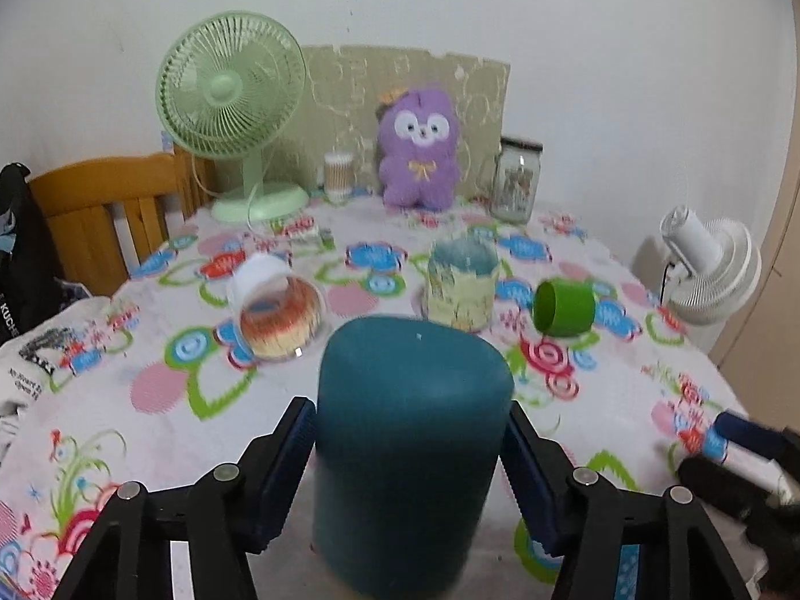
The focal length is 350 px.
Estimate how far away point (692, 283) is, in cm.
61.4
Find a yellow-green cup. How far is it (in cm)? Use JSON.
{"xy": [462, 284], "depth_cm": 28.4}
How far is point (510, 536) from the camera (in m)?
0.168
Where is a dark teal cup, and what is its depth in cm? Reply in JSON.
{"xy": [411, 451], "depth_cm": 8.3}
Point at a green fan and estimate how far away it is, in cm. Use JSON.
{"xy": [233, 100], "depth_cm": 36.2}
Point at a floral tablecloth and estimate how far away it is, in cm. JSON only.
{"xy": [158, 388], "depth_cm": 23.2}
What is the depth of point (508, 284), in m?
0.400
